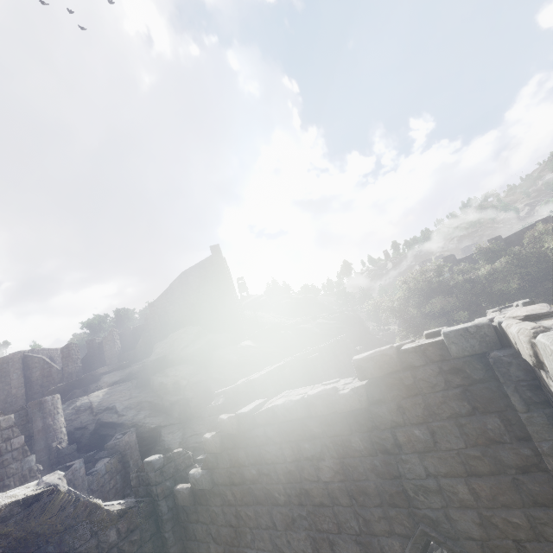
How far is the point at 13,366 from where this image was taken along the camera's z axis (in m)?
31.0

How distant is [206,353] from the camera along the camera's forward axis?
87.2ft

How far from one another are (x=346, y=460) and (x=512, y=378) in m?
3.14

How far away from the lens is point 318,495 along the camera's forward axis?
540cm

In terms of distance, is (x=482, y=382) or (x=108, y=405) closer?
(x=482, y=382)

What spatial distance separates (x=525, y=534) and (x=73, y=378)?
38.7 meters

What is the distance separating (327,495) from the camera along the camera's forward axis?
5305 millimetres

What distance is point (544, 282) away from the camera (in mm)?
21047

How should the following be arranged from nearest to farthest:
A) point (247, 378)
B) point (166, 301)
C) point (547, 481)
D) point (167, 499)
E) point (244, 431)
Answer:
point (547, 481), point (244, 431), point (167, 499), point (247, 378), point (166, 301)

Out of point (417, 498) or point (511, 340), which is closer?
point (511, 340)

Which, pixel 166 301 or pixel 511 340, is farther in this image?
pixel 166 301

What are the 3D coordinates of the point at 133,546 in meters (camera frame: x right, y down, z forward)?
(-3.50, 6.60, 6.76)

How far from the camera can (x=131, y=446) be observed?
18.6m

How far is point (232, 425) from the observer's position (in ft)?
20.8

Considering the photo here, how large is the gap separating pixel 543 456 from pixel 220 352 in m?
24.3

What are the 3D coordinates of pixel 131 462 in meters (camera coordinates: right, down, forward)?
(-9.46, 12.17, 18.08)

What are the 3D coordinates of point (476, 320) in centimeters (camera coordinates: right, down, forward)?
(324, 71, 448)

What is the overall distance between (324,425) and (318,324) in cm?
2889

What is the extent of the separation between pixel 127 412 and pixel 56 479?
18.6m

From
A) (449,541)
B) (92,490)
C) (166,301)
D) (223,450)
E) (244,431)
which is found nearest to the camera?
(449,541)

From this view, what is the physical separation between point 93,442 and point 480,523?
25.8 meters

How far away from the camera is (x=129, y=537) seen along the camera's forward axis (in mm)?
6773

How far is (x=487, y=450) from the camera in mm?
4043
